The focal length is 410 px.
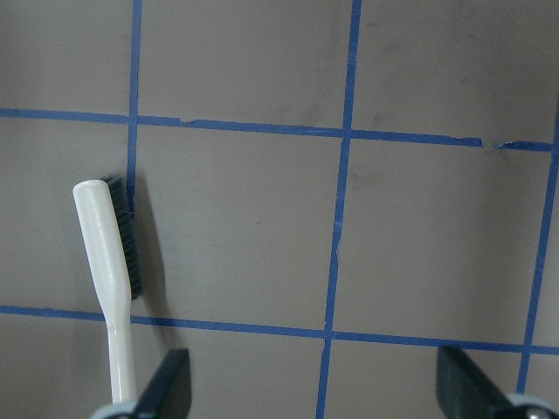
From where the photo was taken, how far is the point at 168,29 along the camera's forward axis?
451 millimetres

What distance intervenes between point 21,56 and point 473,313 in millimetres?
603

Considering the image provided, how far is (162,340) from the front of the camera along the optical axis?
493 millimetres

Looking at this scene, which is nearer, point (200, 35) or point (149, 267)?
point (200, 35)

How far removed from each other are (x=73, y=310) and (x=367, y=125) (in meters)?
0.413

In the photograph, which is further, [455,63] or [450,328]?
[450,328]

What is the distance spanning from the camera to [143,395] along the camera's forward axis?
11.5 cm

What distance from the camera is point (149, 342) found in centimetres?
49.4

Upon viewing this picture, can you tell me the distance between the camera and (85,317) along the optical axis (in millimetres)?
493

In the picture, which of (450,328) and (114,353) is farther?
(450,328)

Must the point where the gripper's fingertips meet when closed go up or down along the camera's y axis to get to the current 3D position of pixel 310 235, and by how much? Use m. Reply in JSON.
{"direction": "up", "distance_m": 0.029}

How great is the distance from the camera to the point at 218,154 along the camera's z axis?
18.35 inches

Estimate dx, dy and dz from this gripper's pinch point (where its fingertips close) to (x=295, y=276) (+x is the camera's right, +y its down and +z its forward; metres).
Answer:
(0.006, 0.020, 0.320)

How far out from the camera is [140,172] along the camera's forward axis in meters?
0.471

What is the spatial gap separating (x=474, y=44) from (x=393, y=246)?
24.1 centimetres

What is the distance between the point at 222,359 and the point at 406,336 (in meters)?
0.224

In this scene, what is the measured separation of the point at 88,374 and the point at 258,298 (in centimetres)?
23.4

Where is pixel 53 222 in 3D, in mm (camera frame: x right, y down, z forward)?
(-269, 14, 481)

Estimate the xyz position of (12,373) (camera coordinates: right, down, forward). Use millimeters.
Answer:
(-335, 203, 504)

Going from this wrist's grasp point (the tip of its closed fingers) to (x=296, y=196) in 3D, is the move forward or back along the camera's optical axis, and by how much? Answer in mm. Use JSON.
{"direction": "forward", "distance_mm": 309}

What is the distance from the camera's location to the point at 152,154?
0.468m

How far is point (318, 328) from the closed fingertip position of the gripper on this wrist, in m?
0.338

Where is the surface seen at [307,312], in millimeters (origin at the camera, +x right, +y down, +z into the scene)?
(33, 121, 484)

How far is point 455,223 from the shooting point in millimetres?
467

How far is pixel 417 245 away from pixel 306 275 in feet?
0.438
